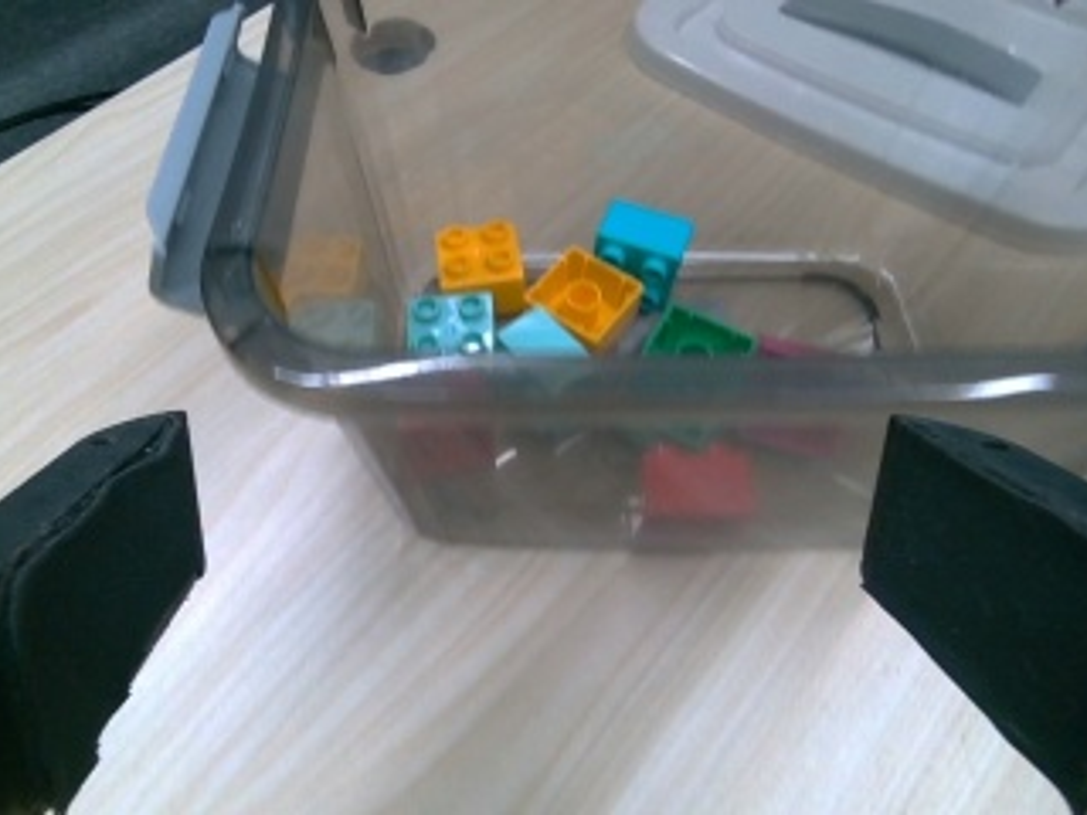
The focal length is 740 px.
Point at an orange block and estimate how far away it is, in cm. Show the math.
Location: (477, 249)
Opposite edges: (438, 273), (522, 266)
Span in the image = sqrt((522 - 438)^2 + (273 - 266)^2) = 84 px
Physical span ≈ 3.2 cm
Distance from the camera = focal length * physical span / span in the image = 740 * 3.2 / 84 = 28.2 cm
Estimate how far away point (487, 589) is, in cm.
24.1
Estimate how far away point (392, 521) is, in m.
0.256
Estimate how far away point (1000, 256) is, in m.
0.300
